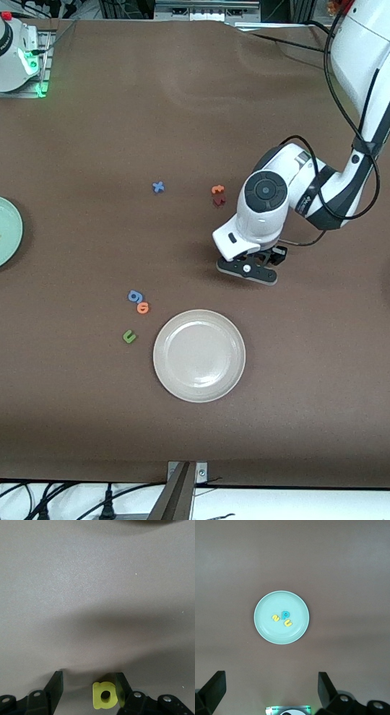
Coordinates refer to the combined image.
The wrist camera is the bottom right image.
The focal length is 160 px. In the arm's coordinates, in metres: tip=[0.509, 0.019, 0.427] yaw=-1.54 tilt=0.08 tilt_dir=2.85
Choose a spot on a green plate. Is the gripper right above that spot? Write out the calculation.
Green plate: pixel (270, 634)
Spot straight below the gripper: (282, 611)
Error right in the image ≈ -0.047 m
Error up in the image ≈ -0.086 m
Image right, in the arm's axes = (cos(yaw), sin(yaw)) = (cos(-1.54), sin(-1.54)) = (0.031, -1.000)
Image up, in the arm's axes = (-sin(yaw), cos(yaw)) = (1.000, 0.031)
Move = error right · image right + error up · image up = -0.047 · (0.031, -1.000) + (-0.086) · (1.000, 0.031) = (-0.087, 0.044) m
Target = tip + move = (0.509, 0.019) + (-0.087, 0.044) = (0.422, 0.063) m
Length of the move = √((-0.087)² + 0.044²) = 0.097 m
Lined up (within 0.02 m)? 0.097 ≥ 0.02, so no
